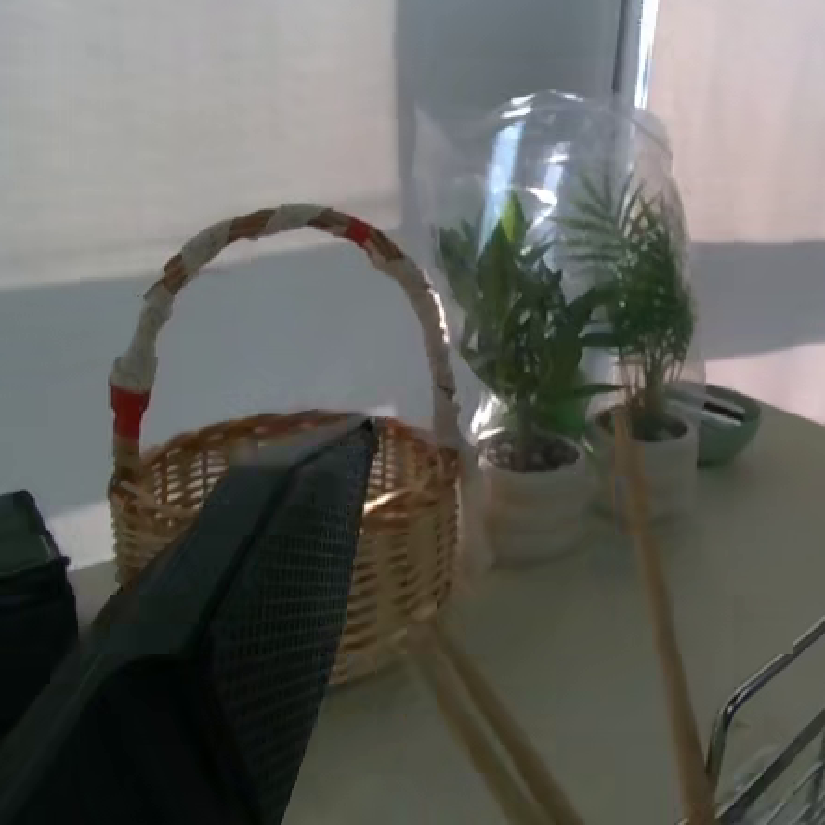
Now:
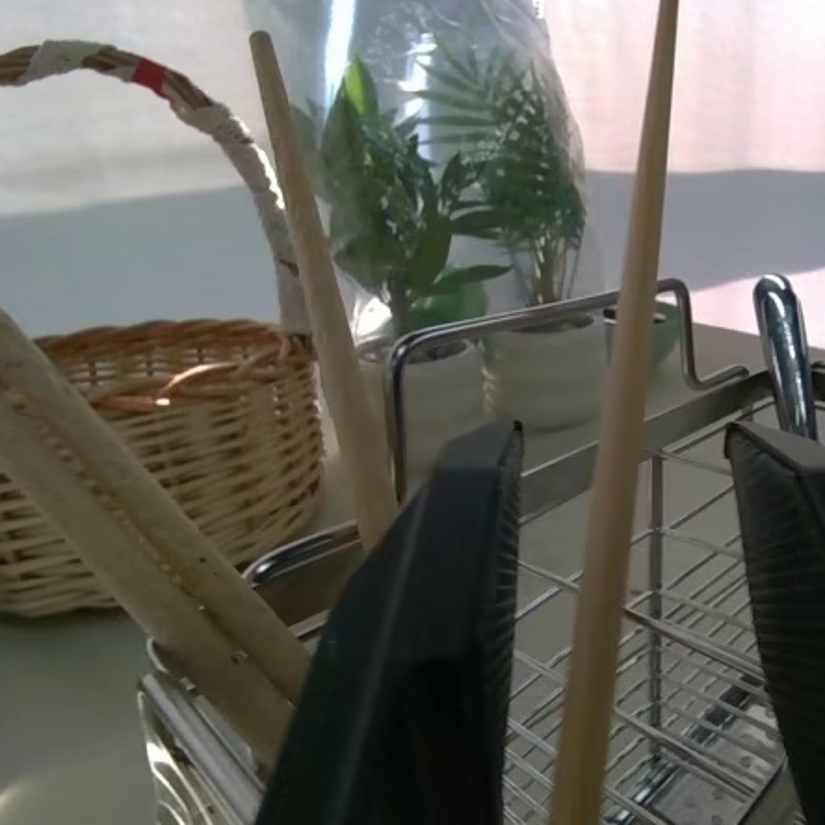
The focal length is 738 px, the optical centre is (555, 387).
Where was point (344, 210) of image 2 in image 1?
[489, 333]
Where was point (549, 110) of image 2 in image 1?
[671, 239]
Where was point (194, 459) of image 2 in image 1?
[374, 577]
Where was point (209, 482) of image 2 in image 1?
[382, 595]
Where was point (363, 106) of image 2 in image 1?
[513, 237]
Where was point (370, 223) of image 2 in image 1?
[510, 346]
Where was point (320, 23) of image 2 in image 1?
[485, 159]
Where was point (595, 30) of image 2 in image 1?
[692, 109]
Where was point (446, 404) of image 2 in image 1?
[562, 508]
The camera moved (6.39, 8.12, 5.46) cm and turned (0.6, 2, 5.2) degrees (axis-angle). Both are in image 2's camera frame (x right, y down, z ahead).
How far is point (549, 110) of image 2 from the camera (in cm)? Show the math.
Same point in image 1: (671, 239)
Lens distortion: small
Corrected for the turn = (671, 239) rotated by (-0.6, -2, -5.2) degrees = (631, 239)
Disparity in y = 239 − 110 = 129 px
Pixels from centre = 239 − 387 = -148 px
Depth = (focal length × move down − pixels from centre × move ahead) ÷ disparity = (738 × 8.12 − (-148) × 5.46) ÷ 129 = (5992.56 − (-808.08)) ÷ 129 = 6800.64 ÷ 129 = 52.7 cm
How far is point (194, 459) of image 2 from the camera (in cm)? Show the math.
Same point in image 1: (374, 577)
Lens distortion: small
Corrected for the turn = (374, 577) rotated by (-0.6, -2, -5.2) degrees = (365, 604)
Disparity in x = 365 − 194 = 171 px
Pixels from centre = 365 − 555 = -190 px
Depth = (focal length × move right − pixels from centre × move ahead) ÷ disparity = (738 × 6.39 − (-190) × 5.46) ÷ 171 = (4715.82 − (-1037.4)) ÷ 171 = 5753.22 ÷ 171 = 33.6 cm
